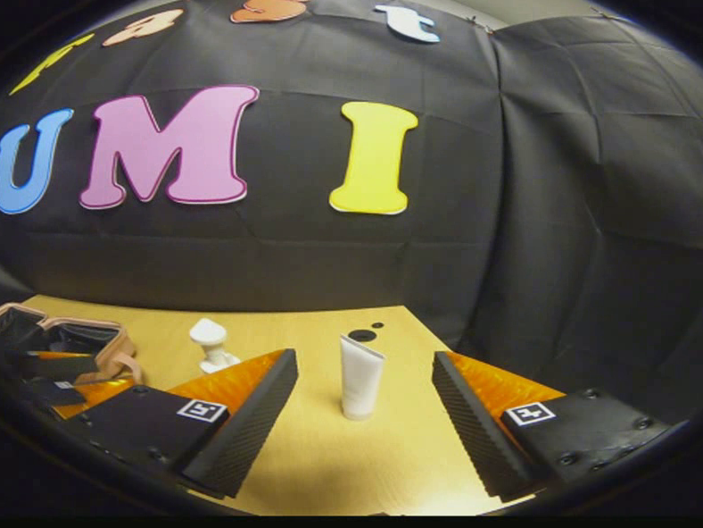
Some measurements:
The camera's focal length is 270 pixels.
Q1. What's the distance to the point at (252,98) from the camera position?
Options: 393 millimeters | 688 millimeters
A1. 393 millimeters

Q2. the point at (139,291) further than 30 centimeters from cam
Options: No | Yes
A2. Yes

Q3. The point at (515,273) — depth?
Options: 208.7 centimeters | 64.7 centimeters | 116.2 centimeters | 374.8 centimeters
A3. 64.7 centimeters

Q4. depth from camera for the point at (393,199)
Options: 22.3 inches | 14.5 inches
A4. 22.3 inches

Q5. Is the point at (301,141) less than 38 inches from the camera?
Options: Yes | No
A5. Yes

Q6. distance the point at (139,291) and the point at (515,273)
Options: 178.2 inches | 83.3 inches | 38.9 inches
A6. 38.9 inches

